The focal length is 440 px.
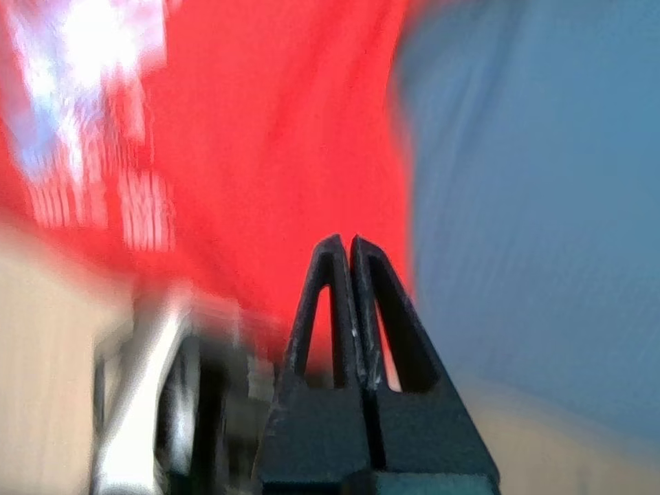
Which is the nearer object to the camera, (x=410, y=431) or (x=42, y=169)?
(x=410, y=431)

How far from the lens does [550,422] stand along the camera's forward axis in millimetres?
262

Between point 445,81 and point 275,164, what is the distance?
98mm

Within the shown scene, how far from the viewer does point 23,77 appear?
0.26m

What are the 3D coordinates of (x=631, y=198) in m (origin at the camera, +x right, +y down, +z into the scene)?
(0.148, -0.024, 0.222)

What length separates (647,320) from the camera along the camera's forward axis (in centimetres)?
23.3

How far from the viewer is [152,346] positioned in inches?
28.56

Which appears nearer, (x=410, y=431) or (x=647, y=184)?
(x=410, y=431)

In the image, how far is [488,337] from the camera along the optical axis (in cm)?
25.5

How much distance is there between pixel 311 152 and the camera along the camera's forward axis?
0.766 feet

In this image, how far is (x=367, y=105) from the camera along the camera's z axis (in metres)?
0.23

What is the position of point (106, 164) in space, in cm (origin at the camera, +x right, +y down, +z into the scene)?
(-13.7, -5.1, 26.5)

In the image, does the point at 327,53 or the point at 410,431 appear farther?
the point at 327,53

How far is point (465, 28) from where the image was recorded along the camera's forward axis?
0.727 feet

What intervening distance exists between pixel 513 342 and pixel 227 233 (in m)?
0.18

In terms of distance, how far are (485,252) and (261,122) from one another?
139 mm

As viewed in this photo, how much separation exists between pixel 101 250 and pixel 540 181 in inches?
10.43

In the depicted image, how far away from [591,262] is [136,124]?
261 millimetres

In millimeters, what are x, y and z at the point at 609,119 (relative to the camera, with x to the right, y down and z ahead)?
(135, -62, 218)

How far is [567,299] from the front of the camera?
23.9cm

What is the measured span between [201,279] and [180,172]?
6.9cm
